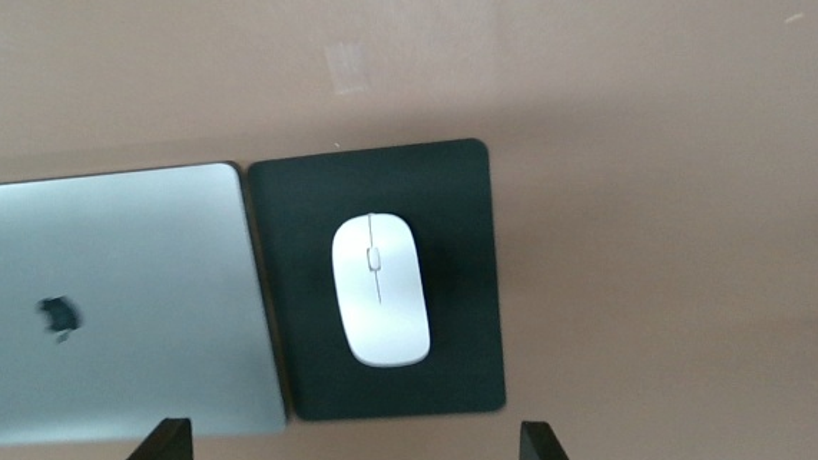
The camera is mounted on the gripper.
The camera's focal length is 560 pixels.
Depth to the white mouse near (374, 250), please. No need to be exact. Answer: around 0.37 meters
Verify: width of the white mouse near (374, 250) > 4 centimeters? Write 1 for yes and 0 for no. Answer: 1
